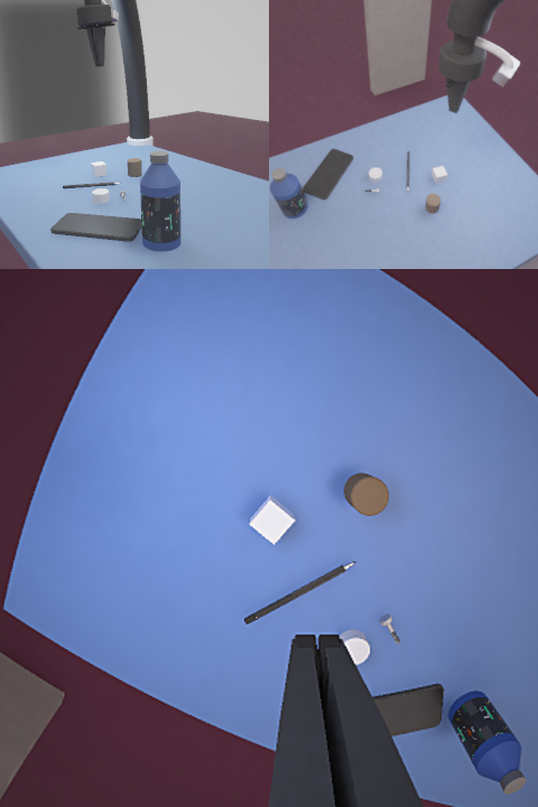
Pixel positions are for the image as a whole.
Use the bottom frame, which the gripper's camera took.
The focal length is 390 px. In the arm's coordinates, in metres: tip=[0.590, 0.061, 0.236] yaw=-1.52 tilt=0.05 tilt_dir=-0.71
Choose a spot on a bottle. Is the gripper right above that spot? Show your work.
Bottle: at (487, 740)
Going straight down, the gripper lands at: (288, 505)
Offset right in the picture ≈ 0.242 m
Offset up in the picture ≈ -0.258 m
Picture right, in the arm's axes = (cos(yaw), sin(yaw)) = (cos(-1.52), sin(-1.52)) = (0.051, -0.999)
Picture up, in the arm's axes = (-sin(yaw), cos(yaw)) = (0.999, 0.051)
Move = offset right × picture right + offset up × picture up = 0.242 × (0.051, -0.999) + (-0.258) × (0.999, 0.051) = (-0.245, -0.255) m
New position = tip + move = (0.590, 0.061) + (-0.245, -0.255) = (0.345, -0.194) m
Length of the move = √((-0.245)² + (-0.255)²) = 0.354 m
Lined up (within 0.02 m)? 0.354 ≥ 0.02, so no
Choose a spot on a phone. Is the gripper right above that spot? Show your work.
Phone: at (411, 710)
Going straight down, the gripper lands at: (288, 505)
Offset right in the picture ≈ 0.167 m
Offset up in the picture ≈ -0.265 m
Picture right, in the arm's axes = (cos(yaw), sin(yaw)) = (cos(-1.52), sin(-1.52)) = (0.051, -0.999)
Picture up, in the arm's axes = (-sin(yaw), cos(yaw)) = (0.999, 0.051)
Move = offset right × picture right + offset up × picture up = 0.167 × (0.051, -0.999) + (-0.265) × (0.999, 0.051) = (-0.256, -0.180) m
New position = tip + move = (0.590, 0.061) + (-0.256, -0.180) = (0.334, -0.119) m
Length of the move = √((-0.256)² + (-0.180)²) = 0.313 m
Lined up (within 0.02 m)? 0.313 ≥ 0.02, so no
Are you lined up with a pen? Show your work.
Pen: at (297, 592)
Going straight down, the gripper lands at: (288, 505)
Offset right in the picture ≈ 0.010 m
Offset up in the picture ≈ -0.094 m
Picture right, in the arm's axes = (cos(yaw), sin(yaw)) = (cos(-1.52), sin(-1.52)) = (0.051, -0.999)
Picture up, in the arm's axes = (-sin(yaw), cos(yaw)) = (0.999, 0.051)
Move = offset right × picture right + offset up × picture up = 0.010 × (0.051, -0.999) + (-0.094) × (0.999, 0.051) = (-0.093, -0.015) m
New position = tip + move = (0.590, 0.061) + (-0.093, -0.015) = (0.497, 0.046) m
Length of the move = √((-0.093)² + (-0.015)²) = 0.094 m
Lined up (within 0.02 m)? 0.094 ≥ 0.02, so no
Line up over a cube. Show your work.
Cube: at (272, 520)
Going straight down, the gripper lands at: (288, 505)
Offset right in the picture ≈ -0.015 m
Offset up in the picture ≈ -0.008 m
Picture right, in the arm's axes = (cos(yaw), sin(yaw)) = (cos(-1.52), sin(-1.52)) = (0.051, -0.999)
Picture up, in the arm's axes = (-sin(yaw), cos(yaw)) = (0.999, 0.051)
Move = offset right × picture right + offset up × picture up = -0.015 × (0.051, -0.999) + (-0.008) × (0.999, 0.051) = (-0.009, 0.015) m
New position = tip + move = (0.590, 0.061) + (-0.009, 0.015) = (0.581, 0.076) m
Length of the move = √((-0.009)² + 0.015²) = 0.017 m
Lined up already (within 0.02 m)? 0.017 < 0.02, so yes
